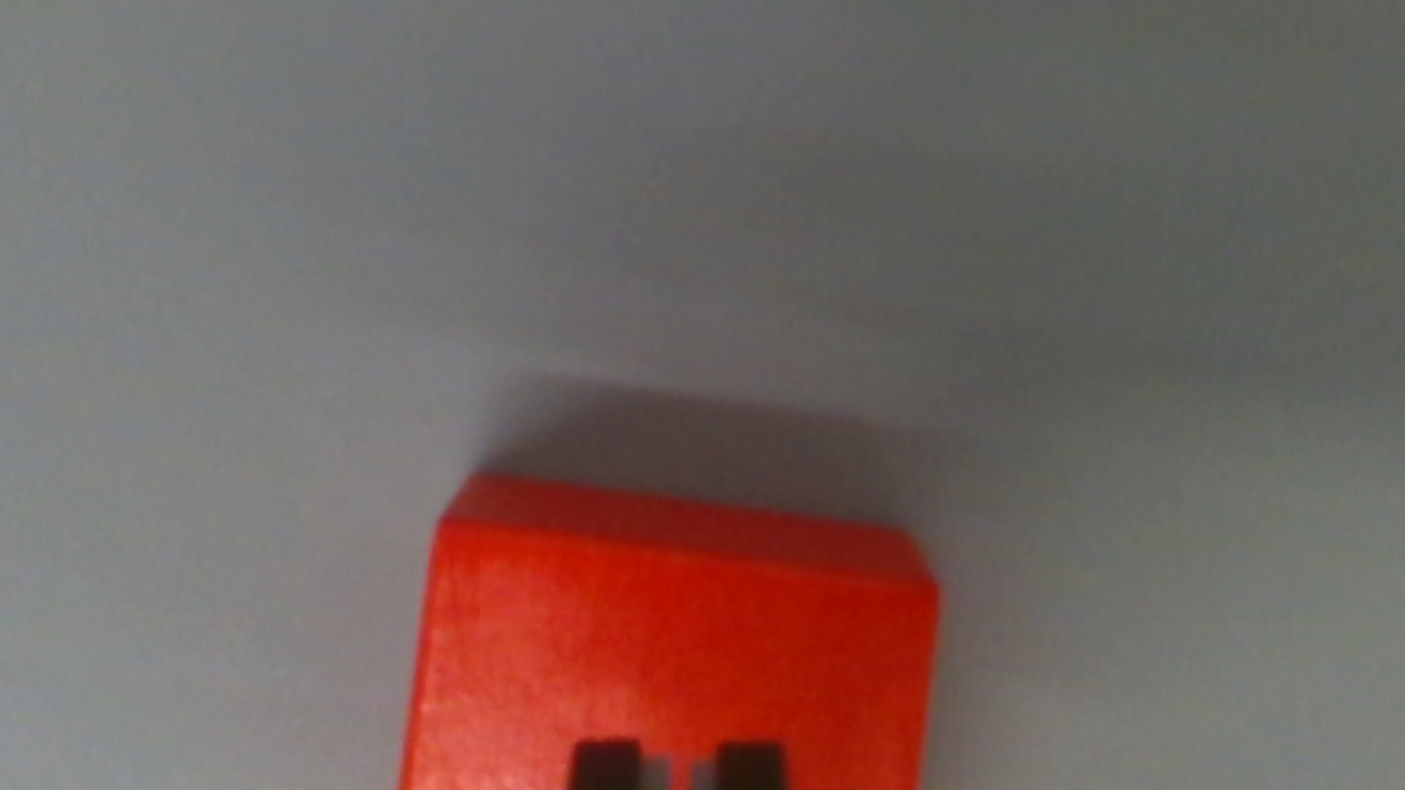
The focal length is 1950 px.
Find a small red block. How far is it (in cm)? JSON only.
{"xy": [590, 612], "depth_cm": 16.8}
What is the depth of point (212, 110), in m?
0.19
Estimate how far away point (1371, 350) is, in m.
0.19
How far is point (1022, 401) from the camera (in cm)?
18.8
